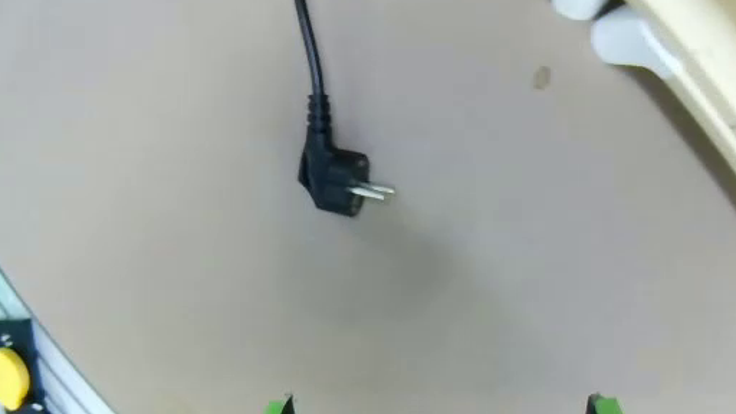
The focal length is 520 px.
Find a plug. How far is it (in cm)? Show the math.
Pixel: (337, 183)
Edges: (299, 182), (345, 149)
Apparent size = √((345 − 299)² + (182 − 149)²) = 57 px
True size ≈ 3.2 cm
Distance = focal length × true size ÷ apparent size = 520 × 3.2 ÷ 57 = 29.2 cm
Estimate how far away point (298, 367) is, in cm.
31.3
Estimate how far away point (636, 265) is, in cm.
32.3
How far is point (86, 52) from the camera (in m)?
0.28
